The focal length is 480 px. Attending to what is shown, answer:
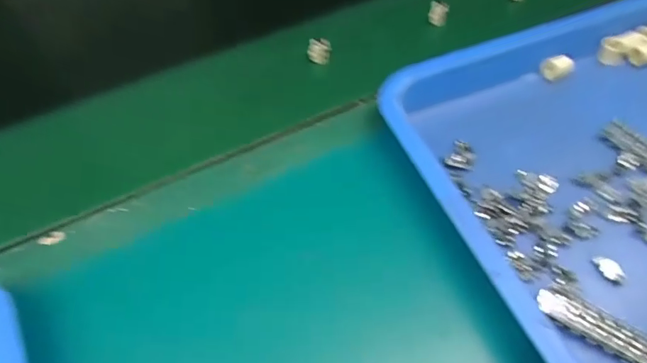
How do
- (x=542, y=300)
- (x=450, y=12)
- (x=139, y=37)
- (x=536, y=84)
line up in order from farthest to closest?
(x=139, y=37)
(x=450, y=12)
(x=536, y=84)
(x=542, y=300)

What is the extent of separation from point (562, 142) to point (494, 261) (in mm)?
151

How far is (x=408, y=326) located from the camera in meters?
0.380

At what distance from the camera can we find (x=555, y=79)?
18.16 inches

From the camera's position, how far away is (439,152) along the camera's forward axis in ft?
1.341

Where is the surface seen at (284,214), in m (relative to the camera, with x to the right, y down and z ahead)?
(-0.032, 0.028, 0.398)

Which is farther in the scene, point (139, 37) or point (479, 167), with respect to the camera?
point (139, 37)

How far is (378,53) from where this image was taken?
52.8cm

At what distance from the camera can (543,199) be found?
14.70 inches

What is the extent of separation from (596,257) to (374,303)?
6.66 inches

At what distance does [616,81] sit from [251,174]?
0.360 meters

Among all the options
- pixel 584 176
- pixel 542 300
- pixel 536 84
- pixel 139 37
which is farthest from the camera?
pixel 139 37

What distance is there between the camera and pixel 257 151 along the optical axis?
420 mm

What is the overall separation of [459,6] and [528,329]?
397 mm

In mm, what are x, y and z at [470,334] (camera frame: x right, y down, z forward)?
(113, 117, 364)

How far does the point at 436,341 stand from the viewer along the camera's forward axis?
1.213ft

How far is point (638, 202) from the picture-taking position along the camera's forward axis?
36.6 cm

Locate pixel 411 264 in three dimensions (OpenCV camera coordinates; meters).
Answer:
(0.073, 0.068, 0.393)

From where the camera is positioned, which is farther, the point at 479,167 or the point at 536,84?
the point at 536,84

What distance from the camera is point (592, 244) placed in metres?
0.352

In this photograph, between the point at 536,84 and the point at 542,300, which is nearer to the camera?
the point at 542,300

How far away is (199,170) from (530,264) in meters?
0.277

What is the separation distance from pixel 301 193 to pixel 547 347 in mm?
214
